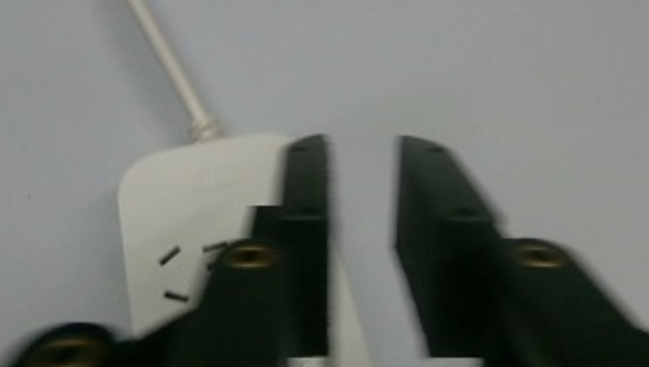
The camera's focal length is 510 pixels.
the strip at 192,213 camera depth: 166 mm
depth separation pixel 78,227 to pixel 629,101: 54 mm
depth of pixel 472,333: 84 mm
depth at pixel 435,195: 89 mm
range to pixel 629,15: 274 mm
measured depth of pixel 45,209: 195 mm
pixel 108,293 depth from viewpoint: 182 mm
